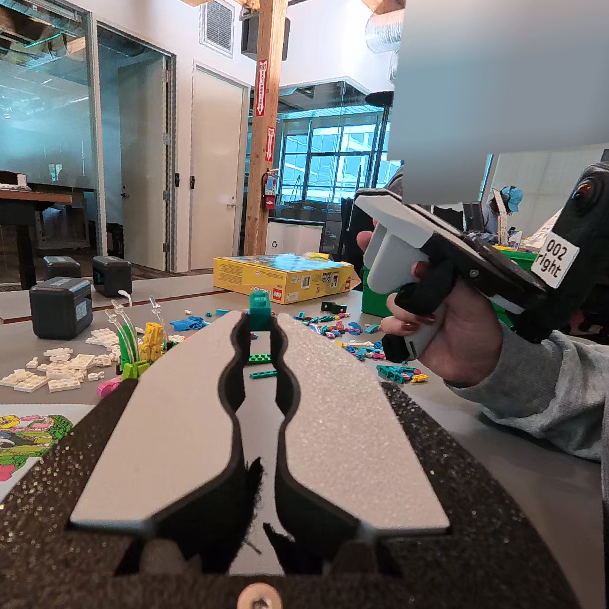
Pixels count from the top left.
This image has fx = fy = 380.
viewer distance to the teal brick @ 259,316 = 5.2 inches
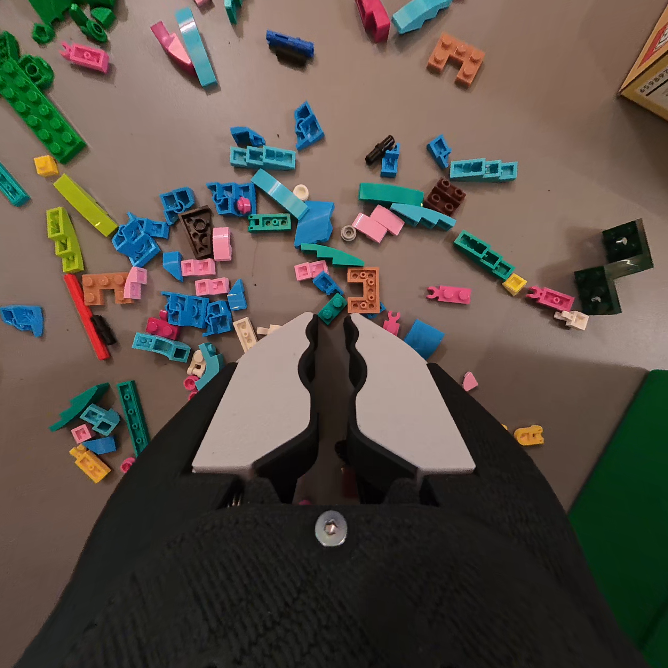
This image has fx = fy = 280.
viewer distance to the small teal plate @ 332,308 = 5.7 inches
